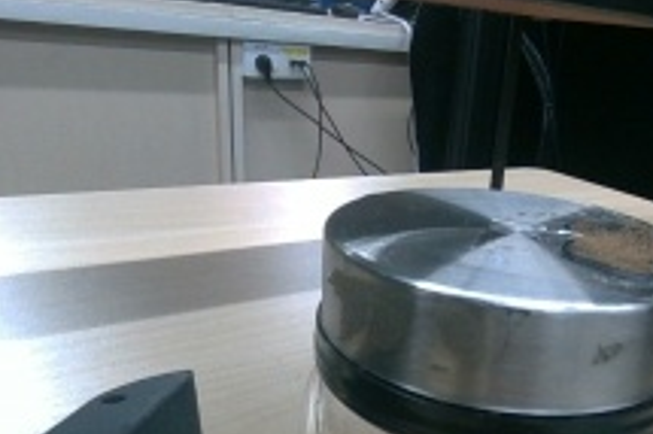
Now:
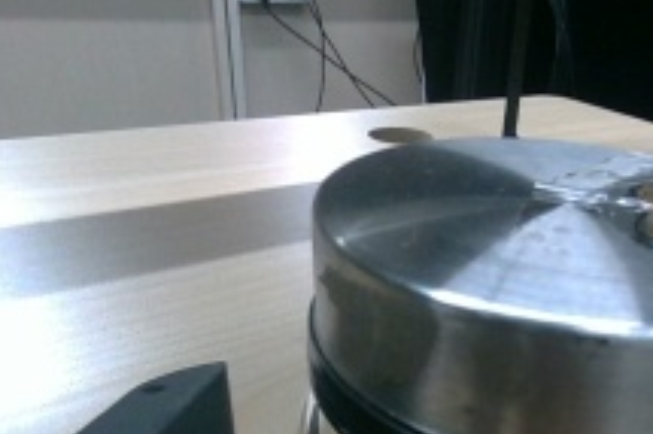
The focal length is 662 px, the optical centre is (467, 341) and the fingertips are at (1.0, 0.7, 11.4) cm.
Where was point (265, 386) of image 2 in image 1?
[262, 417]
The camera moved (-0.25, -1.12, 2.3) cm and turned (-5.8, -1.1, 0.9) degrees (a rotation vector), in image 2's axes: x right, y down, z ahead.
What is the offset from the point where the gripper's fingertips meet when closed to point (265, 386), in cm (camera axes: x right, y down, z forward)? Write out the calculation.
Match in image 1: (262, 417)
Lens distortion: small
Without the rotation = (262, 417) rotated by (5.8, 1.1, -0.9) degrees = (278, 352)
Parallax in y = 352 − 386 = -34 px
Pixels from centre = 352 − 341 = 11 px
Depth = (focal length × move down − pixels from centre × move ahead) / parallax = (662 × (-1.12) − 11 × 2.3) / (-34) = (-741.44 − 25.3) / (-34) = -766.74 / (-34) = 22.6 cm
Right of the camera = (x − centre x) × depth / focal length = (265 − 467) × 22.6 / 662 = -6.9 cm
Down from the camera = (y − centre y) × depth / focal length = (386 − 341) × 22.6 / 662 = 1.5 cm
Offset = (right, down, depth) − fingertips = (-6.9, 1.5, 22.6) − (1.0, 0.7, 11.4) = (-7.9, 0.8, 11.2) cm
If I closed now, would that point be between the fingertips? no
